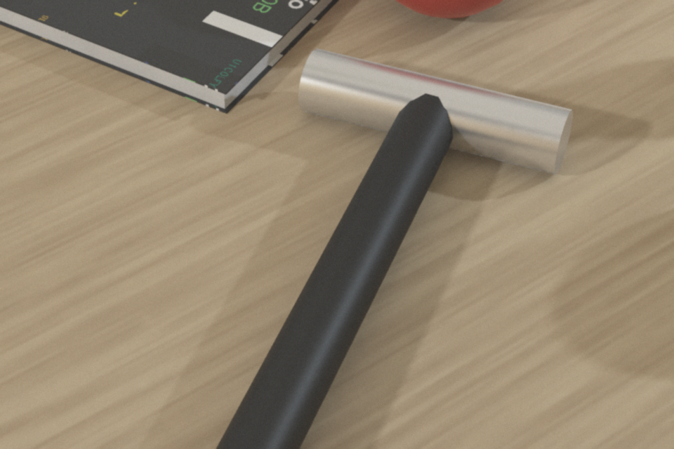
As seen in the photo, which lies farther from the camera: point (186, 96) or point (368, 404)?
Answer:
Point (186, 96).
Is the hammer at (378, 218) nearer than 30 centimeters to the camera or not? True or false?
Answer:
False.
whats closer to the camera point (324, 421) or point (366, 99)
Answer:
Point (324, 421).
What depth would a depth sensor at the camera report for point (267, 379) (cm)?
Answer:
53.0 centimeters.
how far between the hammer at (378, 218) and point (618, 109)
Report lengths in cm.
Answer:
14.3 centimeters.
Can you tell how far point (618, 109) is from the camera (cm)?
Answer:
67.0 centimeters.
